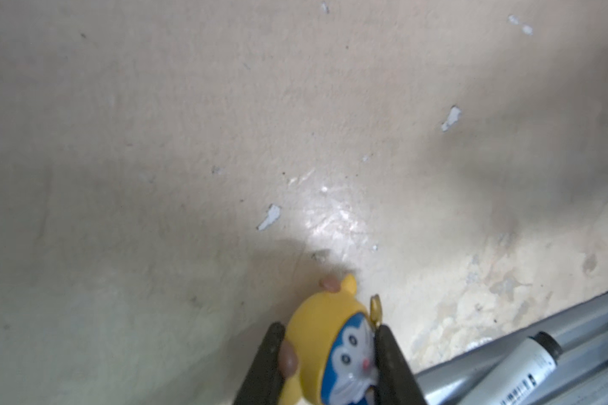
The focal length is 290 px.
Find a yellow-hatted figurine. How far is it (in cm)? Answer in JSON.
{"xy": [329, 329], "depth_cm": 8.0}
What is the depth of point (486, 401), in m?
0.141
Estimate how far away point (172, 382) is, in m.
0.095
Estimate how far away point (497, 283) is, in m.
0.143
